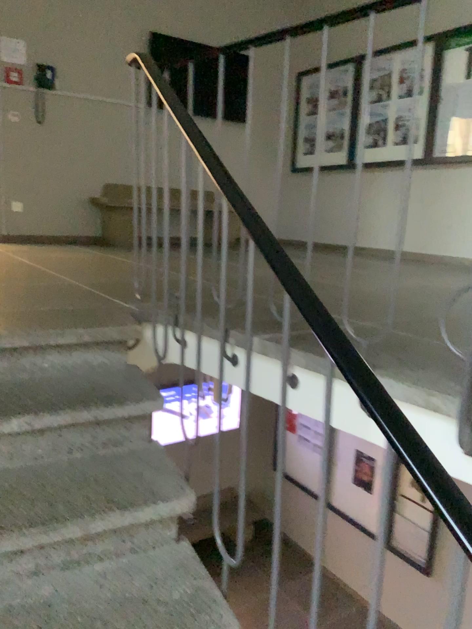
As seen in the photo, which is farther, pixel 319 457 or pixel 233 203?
pixel 233 203

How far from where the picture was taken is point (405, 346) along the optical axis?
5.51ft

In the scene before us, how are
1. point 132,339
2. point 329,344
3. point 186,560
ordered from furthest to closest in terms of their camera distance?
point 132,339, point 186,560, point 329,344

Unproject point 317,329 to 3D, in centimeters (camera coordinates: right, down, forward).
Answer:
(13, 4, 85)

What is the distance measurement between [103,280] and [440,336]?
1.82 m

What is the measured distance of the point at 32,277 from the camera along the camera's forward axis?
8.81 ft

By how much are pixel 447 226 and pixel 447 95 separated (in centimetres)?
112

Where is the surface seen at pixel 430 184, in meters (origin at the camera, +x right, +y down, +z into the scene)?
(1.78, -1.12, 4.78)

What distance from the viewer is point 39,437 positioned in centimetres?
152

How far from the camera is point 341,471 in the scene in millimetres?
867

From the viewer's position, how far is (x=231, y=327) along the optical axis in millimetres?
2076

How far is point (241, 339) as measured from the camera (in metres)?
1.93

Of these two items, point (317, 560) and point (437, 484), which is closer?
point (437, 484)

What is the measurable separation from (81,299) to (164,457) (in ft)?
3.16

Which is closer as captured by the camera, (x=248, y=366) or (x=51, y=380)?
(x=248, y=366)

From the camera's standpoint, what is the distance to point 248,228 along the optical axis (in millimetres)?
1073

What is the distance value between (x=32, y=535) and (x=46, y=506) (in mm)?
91

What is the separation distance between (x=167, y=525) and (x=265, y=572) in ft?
1.22

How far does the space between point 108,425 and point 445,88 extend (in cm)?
429

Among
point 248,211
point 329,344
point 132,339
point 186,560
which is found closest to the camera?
point 329,344

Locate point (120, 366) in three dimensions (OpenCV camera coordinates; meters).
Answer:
(-0.40, 0.20, 1.82)

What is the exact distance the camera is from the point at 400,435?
711 mm

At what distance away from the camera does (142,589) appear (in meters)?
1.26
